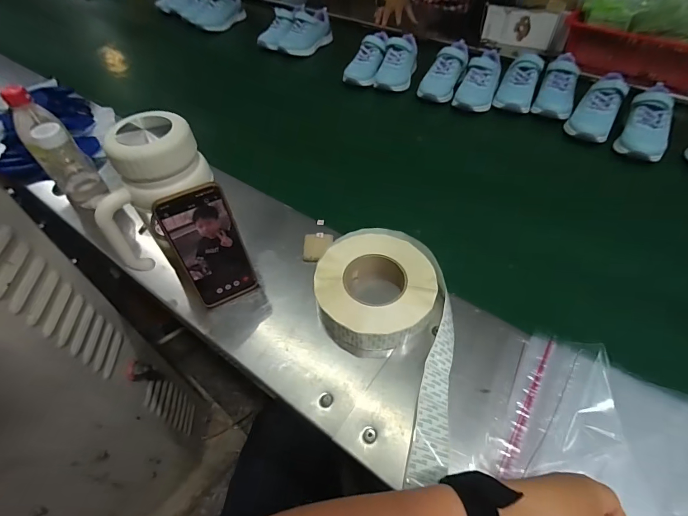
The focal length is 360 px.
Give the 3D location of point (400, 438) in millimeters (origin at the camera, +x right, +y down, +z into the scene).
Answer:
(59, 187, 375)

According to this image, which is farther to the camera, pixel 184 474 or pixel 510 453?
pixel 184 474

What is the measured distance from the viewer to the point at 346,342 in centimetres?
43.9

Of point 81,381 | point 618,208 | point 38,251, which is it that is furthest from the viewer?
point 618,208

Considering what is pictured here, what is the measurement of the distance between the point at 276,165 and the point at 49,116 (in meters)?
0.42

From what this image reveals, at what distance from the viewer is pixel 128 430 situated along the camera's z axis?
666mm

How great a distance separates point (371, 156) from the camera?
3.029 ft

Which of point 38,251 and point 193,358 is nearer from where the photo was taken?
point 38,251

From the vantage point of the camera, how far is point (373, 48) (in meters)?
0.89

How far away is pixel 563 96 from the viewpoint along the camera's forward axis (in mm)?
776

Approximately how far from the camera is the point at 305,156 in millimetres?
887

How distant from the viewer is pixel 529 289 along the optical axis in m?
0.75

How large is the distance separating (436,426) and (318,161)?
0.69 metres

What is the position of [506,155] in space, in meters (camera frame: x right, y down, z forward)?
(0.368, -0.232, 0.820)

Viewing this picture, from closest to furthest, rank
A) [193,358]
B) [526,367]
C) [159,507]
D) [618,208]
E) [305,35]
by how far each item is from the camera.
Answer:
[526,367] < [618,208] < [159,507] < [305,35] < [193,358]

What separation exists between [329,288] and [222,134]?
0.51 m

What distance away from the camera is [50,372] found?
498mm

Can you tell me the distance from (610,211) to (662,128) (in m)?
0.21

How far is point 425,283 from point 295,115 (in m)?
0.58

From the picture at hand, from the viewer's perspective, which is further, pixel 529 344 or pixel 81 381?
pixel 81 381

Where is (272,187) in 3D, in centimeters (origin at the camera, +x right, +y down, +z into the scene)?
(-16.9, -16.7, 85.9)

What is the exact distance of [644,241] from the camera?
1.934 feet

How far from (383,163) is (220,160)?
1.297 feet
